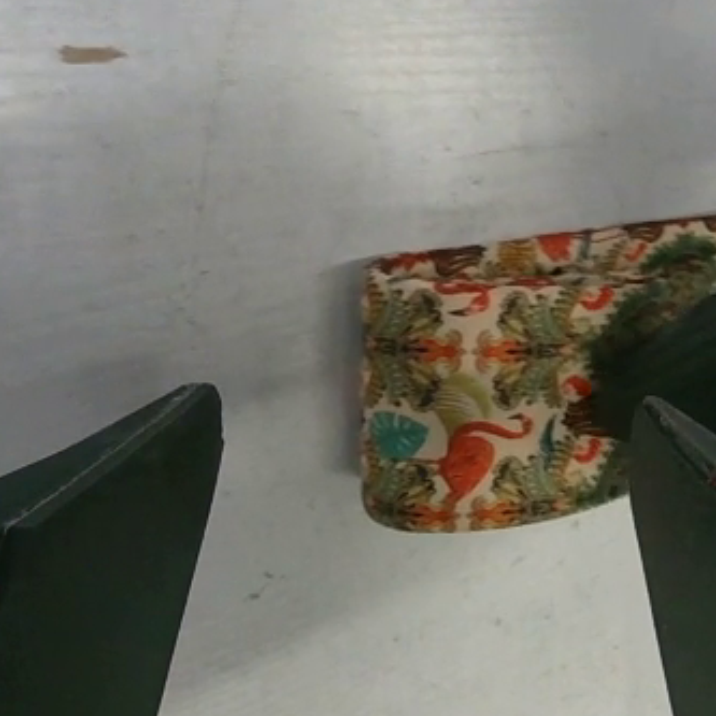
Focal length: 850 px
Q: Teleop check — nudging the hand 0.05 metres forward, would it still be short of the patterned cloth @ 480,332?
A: no
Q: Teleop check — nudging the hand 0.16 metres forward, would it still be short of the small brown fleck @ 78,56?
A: no
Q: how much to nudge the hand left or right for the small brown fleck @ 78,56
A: left: 0.072 metres
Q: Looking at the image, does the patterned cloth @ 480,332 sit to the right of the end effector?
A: yes
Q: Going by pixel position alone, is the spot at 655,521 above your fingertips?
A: no
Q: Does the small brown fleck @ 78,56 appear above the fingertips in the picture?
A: yes
